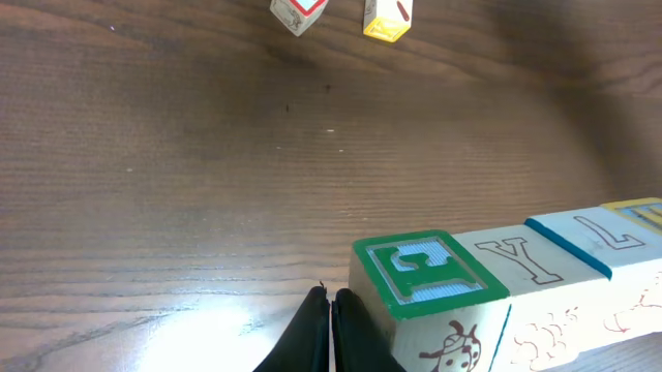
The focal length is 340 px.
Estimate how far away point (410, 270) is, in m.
0.083
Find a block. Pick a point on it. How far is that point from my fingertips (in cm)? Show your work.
Where the fingertips would meet: pixel (329, 305), depth ≈ 9.5 cm
Block: pixel (432, 296), depth ≈ 7.6 cm
Forward = object depth − fingertip depth = 7.6 − 9.5 = -1.9 cm
Right of the fingertips ≈ 2.3 cm
Down from the fingertips ≈ -0.9 cm
Total distance = √(forward² + right² + down²) = √((-1.9)² + 2.3² + (-0.9)²) = 3.1 cm
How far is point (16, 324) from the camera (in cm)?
19.7
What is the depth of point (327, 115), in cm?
26.5
